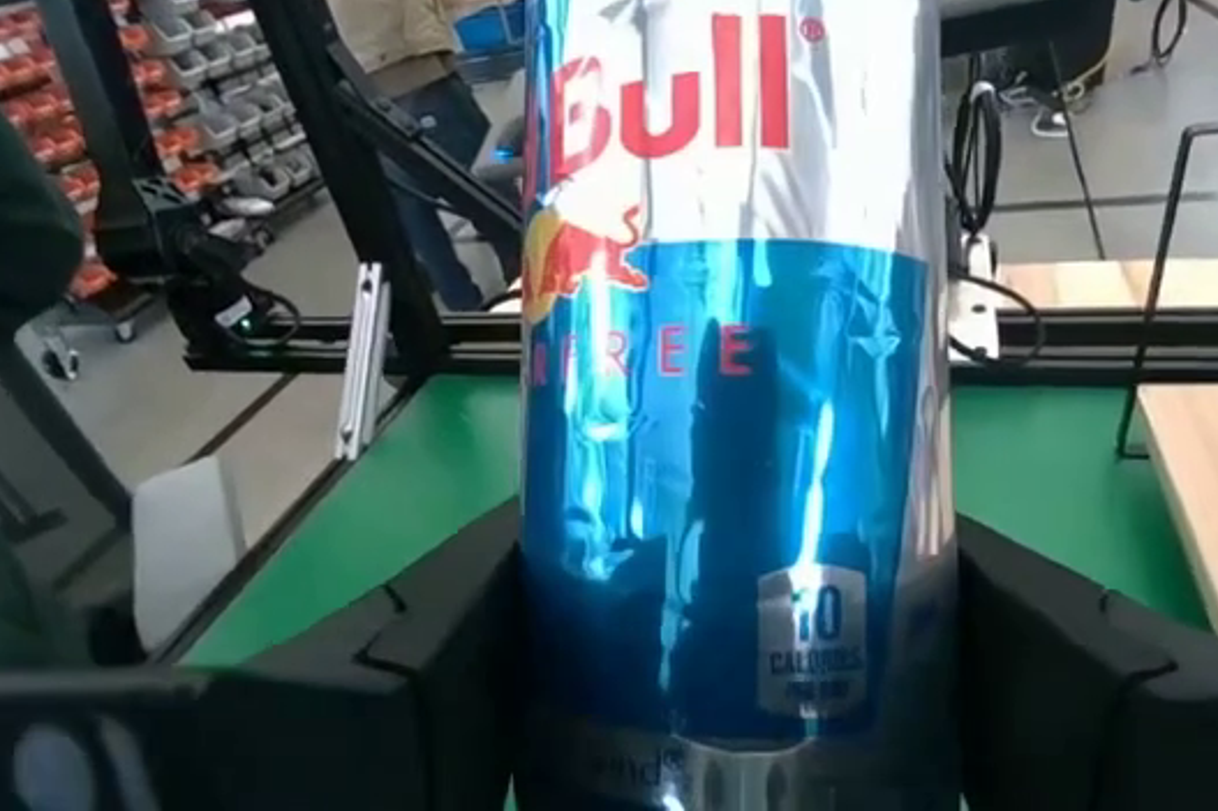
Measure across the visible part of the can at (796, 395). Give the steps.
Actual size ≈ 4.7 cm
Opposite edges: (525, 395), (946, 395)
Apparent size = 946 − 525 = 421 px
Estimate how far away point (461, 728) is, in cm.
7.1
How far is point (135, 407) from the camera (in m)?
2.463
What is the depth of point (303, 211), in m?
3.782
